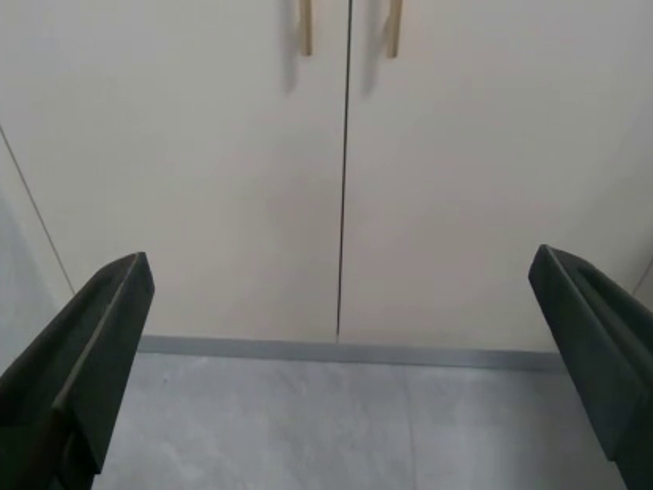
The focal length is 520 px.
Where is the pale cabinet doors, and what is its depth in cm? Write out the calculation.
Location: (197, 158)
Edge pixels: (22, 170), (341, 170)
Apparent size = 341 − 22 = 319 px
Actual size ≈ 38.2 cm
Depth = focal length × actual size ÷ apparent size = 520 × 38.2 ÷ 319 = 62.3 cm
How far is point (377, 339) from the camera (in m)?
0.79
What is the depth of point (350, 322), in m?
0.77
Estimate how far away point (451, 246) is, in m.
0.66
